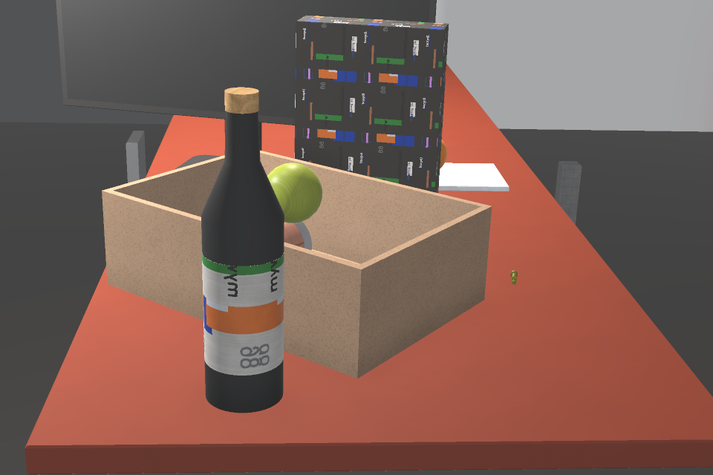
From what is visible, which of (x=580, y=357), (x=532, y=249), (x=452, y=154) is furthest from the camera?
(x=452, y=154)

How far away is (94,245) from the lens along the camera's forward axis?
3977 millimetres

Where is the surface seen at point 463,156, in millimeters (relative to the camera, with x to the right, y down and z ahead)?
(193, -146, 1830)

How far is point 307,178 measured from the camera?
1.21m

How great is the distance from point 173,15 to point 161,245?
0.57 metres

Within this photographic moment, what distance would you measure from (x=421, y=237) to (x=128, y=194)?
0.38 meters

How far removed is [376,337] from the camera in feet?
3.41

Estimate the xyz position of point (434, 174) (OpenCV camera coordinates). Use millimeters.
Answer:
(102, -83, 1327)

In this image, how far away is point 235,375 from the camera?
3.095ft

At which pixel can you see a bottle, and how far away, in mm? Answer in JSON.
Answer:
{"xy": [243, 271], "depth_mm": 907}

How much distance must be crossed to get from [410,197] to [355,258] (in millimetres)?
129

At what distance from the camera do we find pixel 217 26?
1581 mm

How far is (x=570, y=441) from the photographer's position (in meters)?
0.93

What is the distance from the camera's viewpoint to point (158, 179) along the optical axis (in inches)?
49.33

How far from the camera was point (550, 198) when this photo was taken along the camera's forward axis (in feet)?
5.29

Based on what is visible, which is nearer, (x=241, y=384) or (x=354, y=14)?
(x=241, y=384)

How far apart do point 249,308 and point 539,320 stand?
402 millimetres

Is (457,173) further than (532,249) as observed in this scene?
Yes
